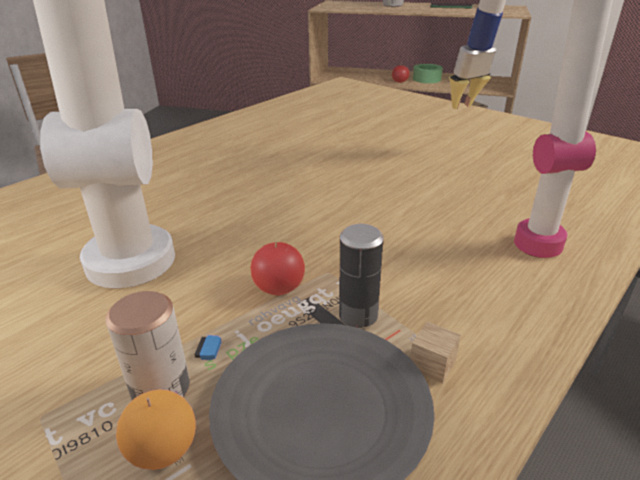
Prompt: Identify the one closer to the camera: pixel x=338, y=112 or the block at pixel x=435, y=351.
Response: It's the block at pixel x=435, y=351.

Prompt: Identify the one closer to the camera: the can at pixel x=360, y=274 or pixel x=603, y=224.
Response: It's the can at pixel x=360, y=274.

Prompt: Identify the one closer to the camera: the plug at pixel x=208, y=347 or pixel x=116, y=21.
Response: It's the plug at pixel x=208, y=347.

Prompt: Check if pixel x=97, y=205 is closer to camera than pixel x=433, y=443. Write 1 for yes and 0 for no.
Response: 0

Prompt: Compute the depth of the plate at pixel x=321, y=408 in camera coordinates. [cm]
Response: It's about 54.1 centimetres away.

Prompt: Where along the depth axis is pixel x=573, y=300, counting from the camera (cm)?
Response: Approximately 69.5 centimetres.

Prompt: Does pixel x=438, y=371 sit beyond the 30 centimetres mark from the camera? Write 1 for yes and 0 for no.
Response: 1

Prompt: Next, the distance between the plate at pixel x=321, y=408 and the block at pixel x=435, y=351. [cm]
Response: The distance is about 14.2 centimetres.

